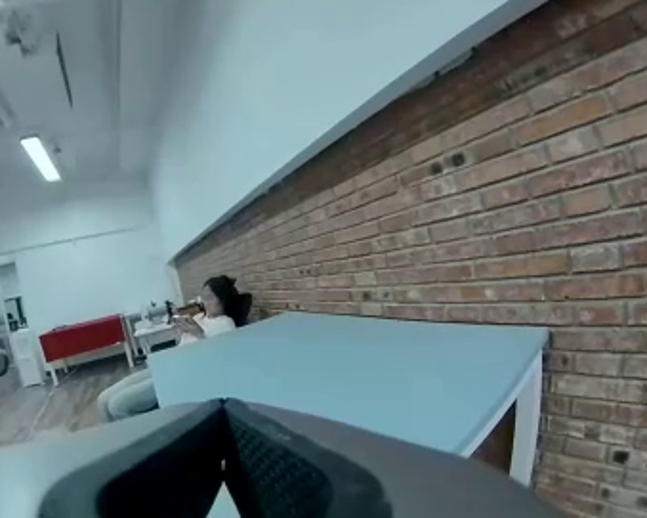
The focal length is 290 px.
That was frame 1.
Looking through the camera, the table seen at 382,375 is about 2.2 ft away.
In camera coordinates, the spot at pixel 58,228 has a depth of 10.2 ft.
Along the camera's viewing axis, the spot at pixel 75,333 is 8.7 ft out.
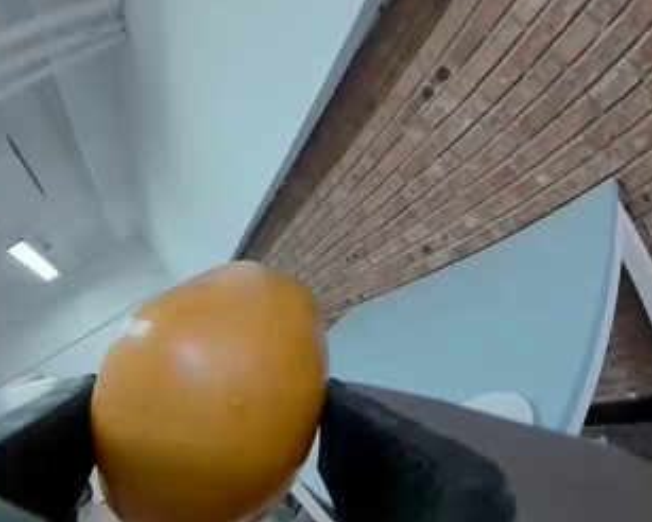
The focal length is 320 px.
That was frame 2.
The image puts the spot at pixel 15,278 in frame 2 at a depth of 9.8 ft.
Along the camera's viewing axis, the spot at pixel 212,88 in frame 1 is 4.9 ft out.
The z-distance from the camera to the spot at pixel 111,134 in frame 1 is 9.4 ft.
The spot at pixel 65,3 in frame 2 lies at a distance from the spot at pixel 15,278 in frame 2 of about 12.5 ft.
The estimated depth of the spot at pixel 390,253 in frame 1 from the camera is 3.4 ft.
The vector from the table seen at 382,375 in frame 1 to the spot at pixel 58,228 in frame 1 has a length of 15.8 ft.
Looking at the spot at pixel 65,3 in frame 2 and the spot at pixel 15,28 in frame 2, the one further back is the spot at pixel 65,3 in frame 2.
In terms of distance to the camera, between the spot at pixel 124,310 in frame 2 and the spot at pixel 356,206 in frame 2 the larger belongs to the spot at pixel 124,310 in frame 2.
